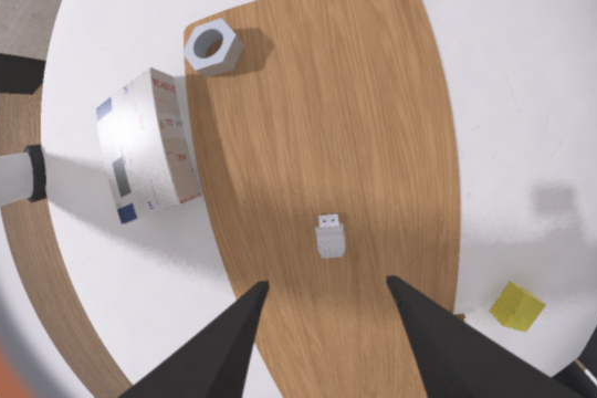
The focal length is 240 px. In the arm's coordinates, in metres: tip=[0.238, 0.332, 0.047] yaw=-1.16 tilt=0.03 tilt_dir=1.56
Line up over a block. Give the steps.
Block: at (516, 307)
Spot straight below the gripper: (327, 230)
Gap right in the image ≈ 0.191 m
Gap up in the image ≈ -0.091 m
Image right, in the arm's axes = (cos(yaw), sin(yaw)) = (cos(-1.16), sin(-1.16)) = (0.399, -0.917)
Image up, in the arm's axes = (-sin(yaw), cos(yaw)) = (0.917, 0.399)
Move = gap right * image right + gap up * image up = 0.191 * (0.399, -0.917) + (-0.091) * (0.917, 0.399) = (-0.007, -0.211) m
Target = tip + move = (0.238, 0.332) + (-0.007, -0.211) = (0.231, 0.121) m
Length of the move = sqrt((-0.007)^2 + (-0.211)^2) = 0.211 m
Already lined up (within 0.02 m)? 0.211 >= 0.02, so no
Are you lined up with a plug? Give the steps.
Plug: at (330, 236)
Spot straight below the gripper: (327, 230)
Gap right in the image ≈ 0.002 m
Gap up in the image ≈ -0.004 m
Image right, in the arm's axes = (cos(yaw), sin(yaw)) = (cos(-1.16), sin(-1.16)) = (0.399, -0.917)
Image up, in the arm's axes = (-sin(yaw), cos(yaw)) = (0.917, 0.399)
Move = gap right * image right + gap up * image up = 0.002 * (0.399, -0.917) + (-0.004) * (0.917, 0.399) = (-0.003, -0.003) m
Target = tip + move = (0.238, 0.332) + (-0.003, -0.003) = (0.235, 0.329) m
Length of the move = sqrt((-0.003)^2 + (-0.003)^2) = 0.004 m
Lined up (within 0.02 m)? 0.004 < 0.02, so yes
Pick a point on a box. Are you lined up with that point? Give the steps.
Box: at (146, 147)
Spot straight below the gripper: (327, 230)
Gap right in the image ≈ -0.128 m
Gap up in the image ≈ 0.070 m
Image right, in the arm's axes = (cos(yaw), sin(yaw)) = (cos(-1.16), sin(-1.16)) = (0.399, -0.917)
Image up, in the arm's axes = (-sin(yaw), cos(yaw)) = (0.917, 0.399)
Move = gap right * image right + gap up * image up = -0.128 * (0.399, -0.917) + 0.070 * (0.917, 0.399) = (0.013, 0.145) m
Target = tip + move = (0.238, 0.332) + (0.013, 0.145) = (0.251, 0.477) m
Length of the move = sqrt(0.013^2 + 0.145^2) = 0.146 m
Lined up (within 0.02 m)? 0.146 >= 0.02, so no
